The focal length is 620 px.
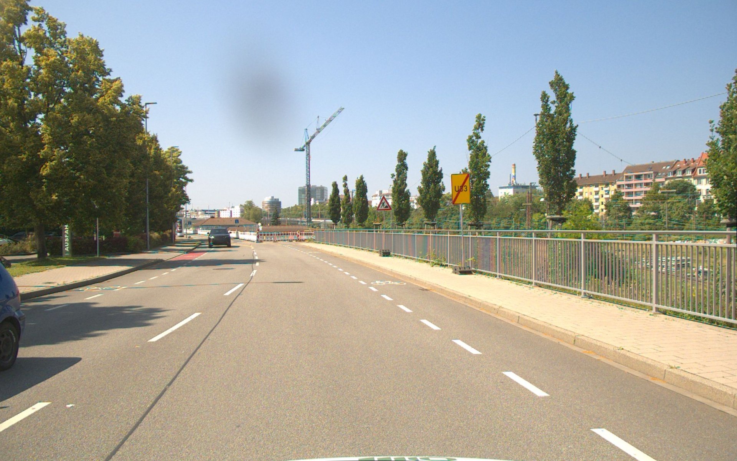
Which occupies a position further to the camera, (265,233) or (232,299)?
(265,233)

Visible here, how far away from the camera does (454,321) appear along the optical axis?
10.4m

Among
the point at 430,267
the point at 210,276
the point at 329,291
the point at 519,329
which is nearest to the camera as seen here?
the point at 519,329

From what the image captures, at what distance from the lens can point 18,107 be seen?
25039 millimetres

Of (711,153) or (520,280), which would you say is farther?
(520,280)

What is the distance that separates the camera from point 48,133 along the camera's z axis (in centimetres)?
2474

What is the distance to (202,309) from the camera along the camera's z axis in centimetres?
1192

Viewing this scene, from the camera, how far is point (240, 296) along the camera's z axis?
1411 centimetres

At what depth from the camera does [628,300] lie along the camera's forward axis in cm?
1234

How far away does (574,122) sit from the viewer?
16.7 m

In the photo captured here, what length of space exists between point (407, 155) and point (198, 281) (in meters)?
21.6

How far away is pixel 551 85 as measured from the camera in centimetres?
1712

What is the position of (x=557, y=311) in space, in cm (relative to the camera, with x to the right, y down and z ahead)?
(311, 137, 1051)

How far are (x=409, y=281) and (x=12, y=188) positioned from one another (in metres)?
17.3

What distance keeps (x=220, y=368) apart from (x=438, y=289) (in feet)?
31.2

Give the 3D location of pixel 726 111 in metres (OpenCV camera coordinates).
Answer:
(5.82, -1.81, 10.25)

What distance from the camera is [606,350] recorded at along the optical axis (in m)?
7.73

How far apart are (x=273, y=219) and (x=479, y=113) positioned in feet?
171

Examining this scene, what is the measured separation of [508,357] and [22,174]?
24.8 metres

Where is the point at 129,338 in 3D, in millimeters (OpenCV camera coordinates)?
(-3497, 1520, 8864)

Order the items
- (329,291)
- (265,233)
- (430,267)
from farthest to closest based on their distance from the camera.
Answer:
1. (265,233)
2. (430,267)
3. (329,291)

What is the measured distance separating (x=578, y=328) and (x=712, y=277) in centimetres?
354

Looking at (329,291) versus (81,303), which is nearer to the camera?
(81,303)
